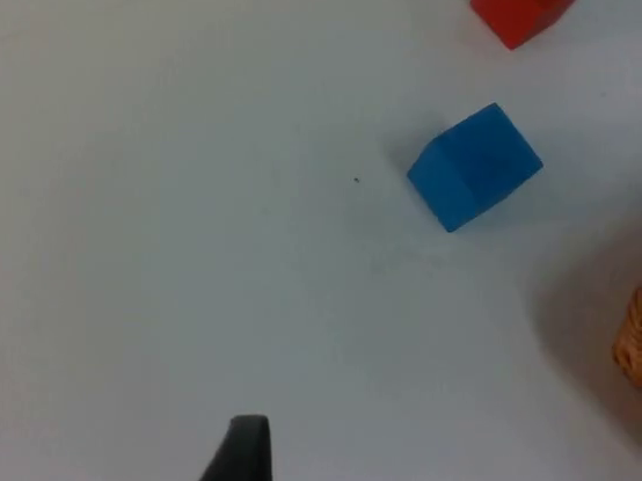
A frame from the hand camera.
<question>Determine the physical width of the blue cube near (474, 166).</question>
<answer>6.9 cm.</answer>
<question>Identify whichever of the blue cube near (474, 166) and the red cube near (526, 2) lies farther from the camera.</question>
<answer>The red cube.</answer>
